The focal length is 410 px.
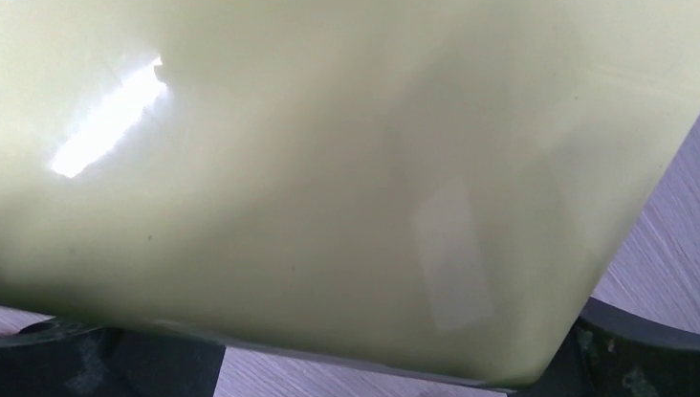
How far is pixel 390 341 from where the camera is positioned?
73mm

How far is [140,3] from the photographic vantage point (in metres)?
0.05

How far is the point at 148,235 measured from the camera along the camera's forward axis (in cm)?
6.2

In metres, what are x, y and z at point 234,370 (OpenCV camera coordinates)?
(-0.073, 0.109, 0.260)

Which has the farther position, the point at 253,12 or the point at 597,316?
the point at 597,316

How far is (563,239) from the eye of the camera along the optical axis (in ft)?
0.23

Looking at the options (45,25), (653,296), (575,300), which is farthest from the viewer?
(653,296)

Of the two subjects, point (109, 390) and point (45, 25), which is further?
point (109, 390)

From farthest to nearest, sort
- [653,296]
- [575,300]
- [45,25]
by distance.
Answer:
[653,296] → [575,300] → [45,25]

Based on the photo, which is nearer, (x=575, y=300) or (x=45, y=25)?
(x=45, y=25)

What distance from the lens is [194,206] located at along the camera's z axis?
0.201 ft

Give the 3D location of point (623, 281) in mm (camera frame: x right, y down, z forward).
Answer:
(223, 68, 324)

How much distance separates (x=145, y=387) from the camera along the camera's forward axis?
8.7 cm

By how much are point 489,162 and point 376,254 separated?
0.02 meters

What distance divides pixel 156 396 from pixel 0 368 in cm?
4.4

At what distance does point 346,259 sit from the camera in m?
0.07

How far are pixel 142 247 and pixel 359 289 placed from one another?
0.03m

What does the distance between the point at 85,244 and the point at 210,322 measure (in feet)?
0.07

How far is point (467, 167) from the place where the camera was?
6.3cm

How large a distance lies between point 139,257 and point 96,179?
13 mm

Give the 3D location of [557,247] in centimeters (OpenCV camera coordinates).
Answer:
(3.6, 0.8, 6.9)

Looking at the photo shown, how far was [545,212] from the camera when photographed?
0.07 meters
